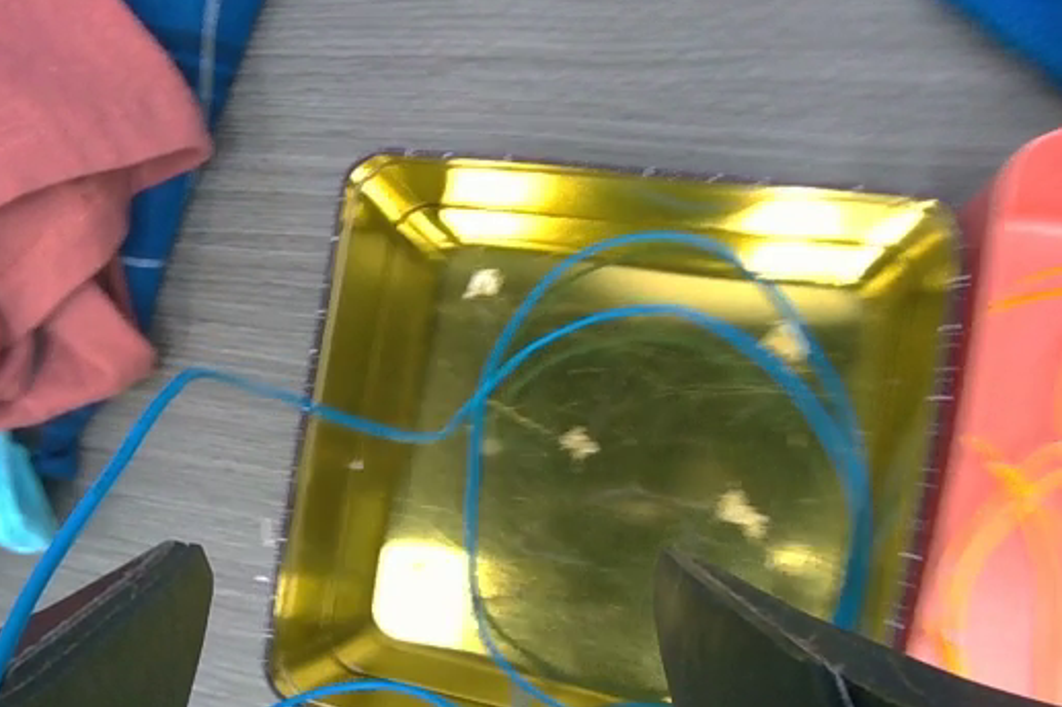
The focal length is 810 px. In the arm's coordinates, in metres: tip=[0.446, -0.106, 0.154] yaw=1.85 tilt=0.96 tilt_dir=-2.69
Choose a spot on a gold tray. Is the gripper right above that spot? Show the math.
Gold tray: pixel (635, 442)
Going straight down, the gripper lands at: (520, 545)
Gap right in the picture ~ 0.039 m
Gap up in the picture ~ 0.034 m
Picture right, in the arm's axes = (cos(yaw), sin(yaw)) = (cos(1.85), sin(1.85)) = (-0.276, 0.961)
Picture up, in the arm's axes = (-sin(yaw), cos(yaw)) = (-0.961, -0.276)
Move = gap right * picture right + gap up * picture up = 0.039 * (-0.276, 0.961) + 0.034 * (-0.961, -0.276) = (-0.043, 0.028) m
Goal = tip + move = (0.446, -0.106) + (-0.043, 0.028) = (0.403, -0.078) m
Length of the move = sqrt((-0.043)**2 + 0.028**2) = 0.051 m
Lined up (within 0.02 m)? 0.051 >= 0.02, so no
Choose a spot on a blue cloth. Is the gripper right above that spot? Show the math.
Blue cloth: pixel (202, 13)
Going straight down, the gripper lands at: (520, 545)
Gap right in the picture ~ -0.110 m
Gap up in the picture ~ 0.187 m
Picture right, in the arm's axes = (cos(yaw), sin(yaw)) = (cos(1.85), sin(1.85)) = (-0.276, 0.961)
Picture up, in the arm's axes = (-sin(yaw), cos(yaw)) = (-0.961, -0.276)
Move = gap right * picture right + gap up * picture up = -0.110 * (-0.276, 0.961) + 0.187 * (-0.961, -0.276) = (-0.149, -0.157) m
Goal = tip + move = (0.446, -0.106) + (-0.149, -0.157) = (0.297, -0.263) m
Length of the move = sqrt((-0.149)**2 + (-0.157)**2) = 0.216 m
Lined up (within 0.02 m)? 0.216 >= 0.02, so no
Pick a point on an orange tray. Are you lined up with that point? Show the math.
Orange tray: pixel (1009, 603)
Going straight down, the gripper lands at: (520, 545)
Gap right in the picture ~ 0.148 m
Gap up in the picture ~ -0.016 m
Picture right, in the arm's axes = (cos(yaw), sin(yaw)) = (cos(1.85), sin(1.85)) = (-0.276, 0.961)
Picture up, in the arm's axes = (-sin(yaw), cos(yaw)) = (-0.961, -0.276)
Move = gap right * picture right + gap up * picture up = 0.148 * (-0.276, 0.961) + (-0.016) * (-0.961, -0.276) = (-0.025, 0.147) m
Goal = tip + move = (0.446, -0.106) + (-0.025, 0.147) = (0.421, 0.041) m
Length of the move = sqrt((-0.025)**2 + 0.147**2) = 0.149 m
Lined up (within 0.02 m)? 0.149 >= 0.02, so no
